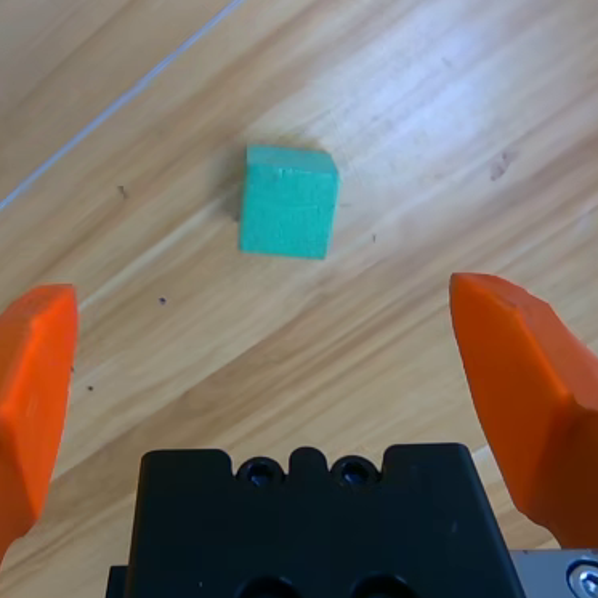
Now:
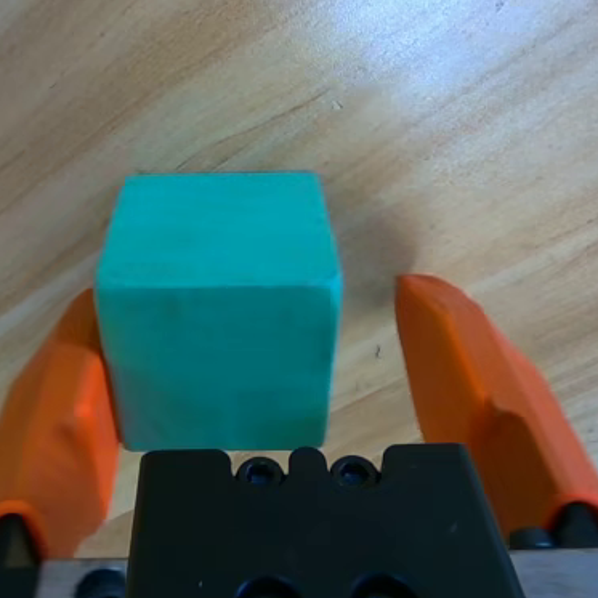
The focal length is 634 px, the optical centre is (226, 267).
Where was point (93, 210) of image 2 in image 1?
[238, 162]
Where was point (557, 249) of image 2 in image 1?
[453, 177]
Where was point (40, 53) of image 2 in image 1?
[223, 91]
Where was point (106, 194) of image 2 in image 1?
[244, 154]
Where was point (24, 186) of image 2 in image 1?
[208, 151]
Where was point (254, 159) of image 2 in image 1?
[310, 135]
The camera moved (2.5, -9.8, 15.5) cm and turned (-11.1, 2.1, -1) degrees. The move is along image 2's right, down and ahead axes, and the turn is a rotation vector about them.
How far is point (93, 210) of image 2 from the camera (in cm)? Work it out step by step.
In image 1: (238, 162)
Lens distortion: small
Corrected for the turn = (238, 162) rotated by (11.1, -2.1, 1) degrees = (218, 30)
Disparity in y = 30 − 210 = -180 px
Pixels from centre = 30 − 267 = -237 px
Depth = (focal length × move down − pixels from centre × move ahead) / disparity = (634 × (-9.8) − (-237) × 15.5) / (-180) = (-6213.2 − (-3673.5)) / (-180) = -2539.7 / (-180) = 14.1 cm
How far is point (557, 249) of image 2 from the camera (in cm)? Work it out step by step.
In image 1: (453, 177)
Lens distortion: small
Corrected for the turn = (453, 177) rotated by (11.1, -2.1, 1) degrees = (440, 53)
Disparity in y = 53 − 249 = -196 px
Pixels from centre = 53 − 267 = -214 px
Depth = (focal length × move down − pixels from centre × move ahead) / disparity = (634 × (-9.8) − (-214) × 15.5) / (-196) = (-6213.2 − (-3317)) / (-196) = -2896.2 / (-196) = 14.8 cm
